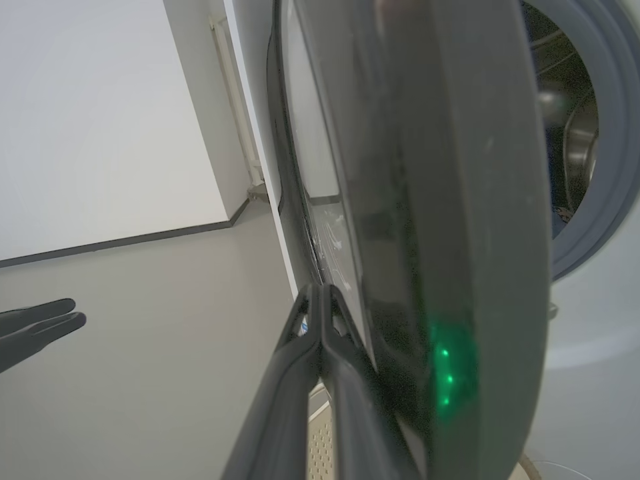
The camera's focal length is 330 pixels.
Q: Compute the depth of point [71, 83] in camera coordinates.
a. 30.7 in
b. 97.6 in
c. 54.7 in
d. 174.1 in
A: c
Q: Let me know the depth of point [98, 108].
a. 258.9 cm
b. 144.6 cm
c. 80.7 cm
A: b
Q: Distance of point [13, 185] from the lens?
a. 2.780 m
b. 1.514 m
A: b
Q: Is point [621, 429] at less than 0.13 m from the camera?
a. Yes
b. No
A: b
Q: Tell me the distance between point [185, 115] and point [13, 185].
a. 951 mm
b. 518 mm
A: a
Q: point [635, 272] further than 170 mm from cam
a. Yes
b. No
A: a
